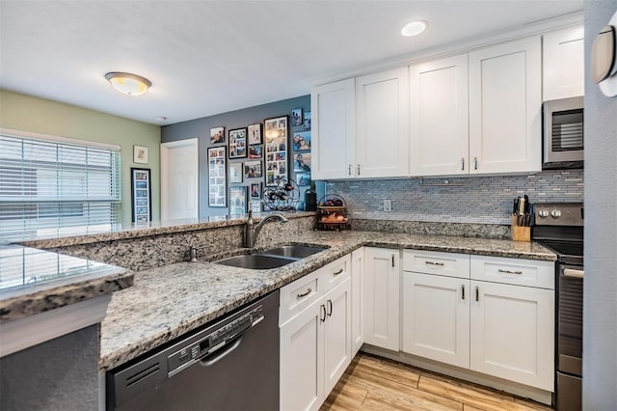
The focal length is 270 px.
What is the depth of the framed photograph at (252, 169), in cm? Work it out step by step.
Opposite edges: (243, 169), (262, 169)
Actual span ≈ 24.8 cm
Apparent span = 262 - 243 = 19 px
Distance from the camera = focal length * actual span / apparent span = 270 * 24.8 / 19 = 352.4 cm
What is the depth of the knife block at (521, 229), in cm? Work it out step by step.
Opposite edges: (516, 214), (516, 241)
Actual span ≈ 20.0 cm
Apparent span = 241 - 214 = 27 px
Distance from the camera = focal length * actual span / apparent span = 270 * 20.0 / 27 = 200.0 cm
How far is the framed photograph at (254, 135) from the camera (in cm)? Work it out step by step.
Opposite edges: (254, 123), (254, 145)
Actual span ≈ 27.1 cm
Apparent span = 145 - 123 = 22 px
Distance from the camera = focal length * actual span / apparent span = 270 * 27.1 / 22 = 332.6 cm
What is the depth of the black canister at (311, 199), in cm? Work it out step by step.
Opposite edges: (310, 189), (310, 211)
Actual span ≈ 22.5 cm
Apparent span = 211 - 189 = 22 px
Distance from the camera = focal length * actual span / apparent span = 270 * 22.5 / 22 = 276.1 cm
